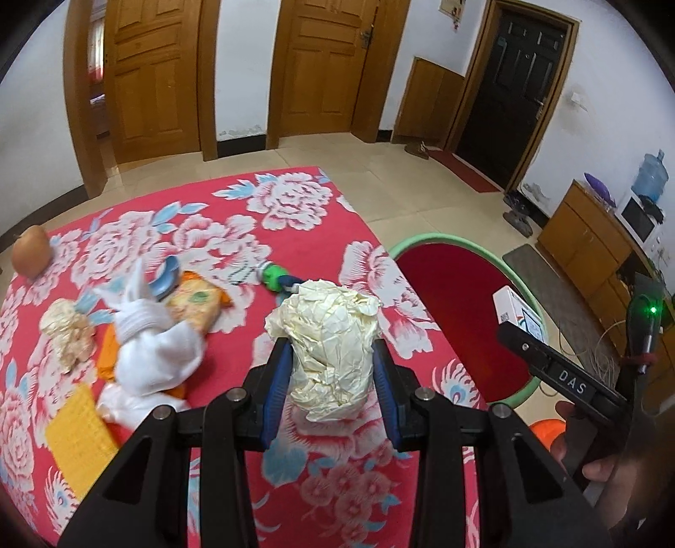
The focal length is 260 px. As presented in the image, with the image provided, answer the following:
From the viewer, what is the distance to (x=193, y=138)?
1.454 metres

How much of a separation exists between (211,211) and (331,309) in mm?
240

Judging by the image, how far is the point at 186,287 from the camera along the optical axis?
18.2 cm

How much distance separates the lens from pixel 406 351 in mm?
202

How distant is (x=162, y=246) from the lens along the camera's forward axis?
0.767 feet

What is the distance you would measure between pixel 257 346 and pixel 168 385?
3.01 inches

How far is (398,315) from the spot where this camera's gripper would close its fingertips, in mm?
111

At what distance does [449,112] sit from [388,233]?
1928mm

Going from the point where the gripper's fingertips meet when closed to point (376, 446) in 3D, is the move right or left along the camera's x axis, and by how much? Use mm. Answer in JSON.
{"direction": "right", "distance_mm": 29}

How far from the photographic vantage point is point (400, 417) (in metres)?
0.067

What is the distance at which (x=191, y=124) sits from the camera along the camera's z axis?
1.374m

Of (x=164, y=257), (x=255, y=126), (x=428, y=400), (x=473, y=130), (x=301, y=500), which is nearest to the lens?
(x=428, y=400)

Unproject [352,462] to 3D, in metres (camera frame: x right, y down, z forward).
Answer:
(0.012, 0.121, 0.140)

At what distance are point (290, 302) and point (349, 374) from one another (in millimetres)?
44

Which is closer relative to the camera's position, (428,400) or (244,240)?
(428,400)

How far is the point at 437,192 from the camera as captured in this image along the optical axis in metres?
1.621

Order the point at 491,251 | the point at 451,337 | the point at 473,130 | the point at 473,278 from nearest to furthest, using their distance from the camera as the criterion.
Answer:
the point at 473,278 → the point at 451,337 → the point at 491,251 → the point at 473,130

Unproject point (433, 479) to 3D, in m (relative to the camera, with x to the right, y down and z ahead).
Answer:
(0.022, 0.044, 0.041)

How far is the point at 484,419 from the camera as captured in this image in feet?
0.208

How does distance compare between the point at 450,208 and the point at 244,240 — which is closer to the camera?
the point at 244,240

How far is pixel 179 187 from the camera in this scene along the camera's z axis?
30.7cm

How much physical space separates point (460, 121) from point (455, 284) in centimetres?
262.3

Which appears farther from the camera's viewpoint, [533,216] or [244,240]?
[533,216]

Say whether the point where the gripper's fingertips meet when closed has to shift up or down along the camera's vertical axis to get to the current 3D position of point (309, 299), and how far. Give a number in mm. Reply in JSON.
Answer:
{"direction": "up", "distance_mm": 25}

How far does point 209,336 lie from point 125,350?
79mm

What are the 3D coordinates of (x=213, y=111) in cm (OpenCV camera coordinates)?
(-75.1, -104.3, 123.6)

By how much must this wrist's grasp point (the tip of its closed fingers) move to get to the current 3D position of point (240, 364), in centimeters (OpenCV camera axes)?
(-6.8, 2.8, 4.3)
